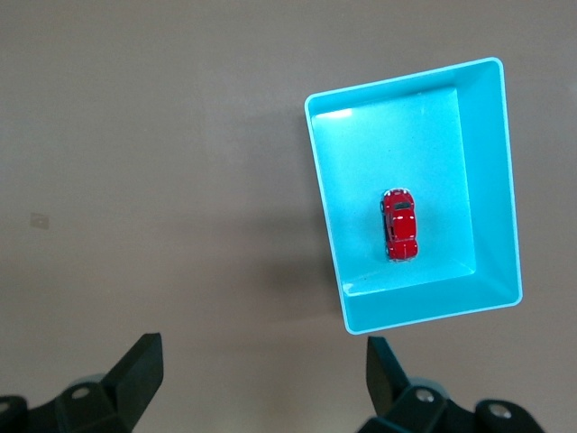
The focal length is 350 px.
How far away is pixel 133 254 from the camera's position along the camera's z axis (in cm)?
56.6

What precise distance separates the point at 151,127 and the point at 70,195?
17.3 cm

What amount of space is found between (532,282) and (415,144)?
29.9cm

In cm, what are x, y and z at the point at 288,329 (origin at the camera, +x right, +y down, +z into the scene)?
(-0.3, 18.7, 58.2)

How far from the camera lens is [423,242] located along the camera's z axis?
555 millimetres

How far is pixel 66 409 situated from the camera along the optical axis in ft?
0.324

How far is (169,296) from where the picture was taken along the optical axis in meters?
0.577

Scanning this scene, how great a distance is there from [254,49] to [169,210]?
27.8cm

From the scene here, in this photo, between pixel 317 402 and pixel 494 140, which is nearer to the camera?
pixel 494 140

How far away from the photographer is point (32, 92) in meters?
0.527

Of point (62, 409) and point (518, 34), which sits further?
point (518, 34)

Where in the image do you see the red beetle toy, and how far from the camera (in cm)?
[398, 225], 51.2 cm

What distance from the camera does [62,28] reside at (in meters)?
0.511

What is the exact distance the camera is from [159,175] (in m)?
0.545

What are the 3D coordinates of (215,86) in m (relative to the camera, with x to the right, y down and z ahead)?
(-0.112, -0.197, 0.521)

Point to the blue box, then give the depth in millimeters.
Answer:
(491, 180), 472 millimeters

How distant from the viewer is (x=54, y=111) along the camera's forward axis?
53.1 centimetres

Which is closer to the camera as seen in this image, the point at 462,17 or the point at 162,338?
the point at 462,17

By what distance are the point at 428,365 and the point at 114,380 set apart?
592 mm
